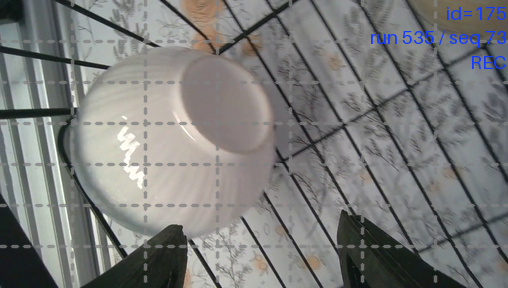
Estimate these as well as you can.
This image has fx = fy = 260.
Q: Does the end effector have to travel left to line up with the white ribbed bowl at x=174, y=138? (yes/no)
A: Yes.
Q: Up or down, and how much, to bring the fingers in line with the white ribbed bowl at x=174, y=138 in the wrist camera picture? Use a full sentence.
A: The up/down offset of the white ribbed bowl at x=174, y=138 from the tool axis, in the gripper's frame, is 1.1 inches up.
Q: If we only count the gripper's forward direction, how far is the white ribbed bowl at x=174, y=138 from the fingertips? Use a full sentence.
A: The approach depth from the fingertips to the white ribbed bowl at x=174, y=138 is about 1.1 inches.
